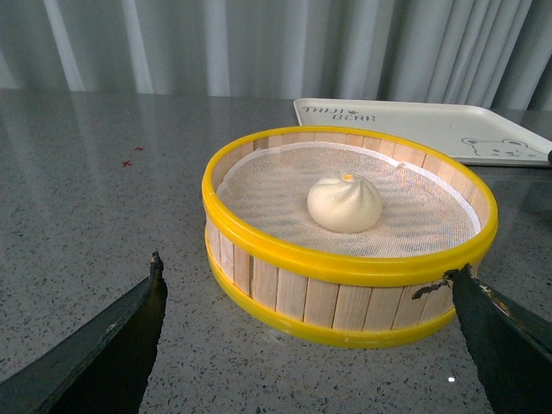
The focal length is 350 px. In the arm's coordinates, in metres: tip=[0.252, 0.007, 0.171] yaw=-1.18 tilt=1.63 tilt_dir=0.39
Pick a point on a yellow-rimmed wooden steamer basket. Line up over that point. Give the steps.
Yellow-rimmed wooden steamer basket: at (345, 298)
Going straight down, the gripper lands: below the image
Gap right in the image ≈ 0.030 m
Gap up in the image ≈ 0.065 m
Image right, in the arm's axes = (cos(yaw), sin(yaw)) = (cos(-1.18), sin(-1.18)) = (0.381, -0.925)
Image up, in the arm's axes = (-sin(yaw), cos(yaw)) = (0.925, 0.381)
Move = gap right · image right + gap up · image up = 0.030 · (0.381, -0.925) + 0.065 · (0.925, 0.381) = (0.072, -0.003) m
Target = tip + move = (0.252, 0.007) + (0.072, -0.003) = (0.324, 0.004) m
Length of the move = √(0.072² + (-0.003)²) = 0.072 m
Already lined up (within 0.02 m)? 0.072 ≥ 0.02, so no
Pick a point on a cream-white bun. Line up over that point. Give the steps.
Cream-white bun: at (345, 203)
Going straight down, the gripper lands: below the image
Gap right in the image ≈ 0.044 m
Gap up in the image ≈ 0.148 m
Image right, in the arm's axes = (cos(yaw), sin(yaw)) = (cos(-1.18), sin(-1.18)) = (0.381, -0.925)
Image up, in the arm's axes = (-sin(yaw), cos(yaw)) = (0.925, 0.381)
Move = gap right · image right + gap up · image up = 0.044 · (0.381, -0.925) + 0.148 · (0.925, 0.381) = (0.154, 0.016) m
Target = tip + move = (0.252, 0.007) + (0.154, 0.016) = (0.406, 0.023) m
Length of the move = √(0.154² + 0.016²) = 0.155 m
Already lined up (within 0.02 m)? 0.155 ≥ 0.02, so no
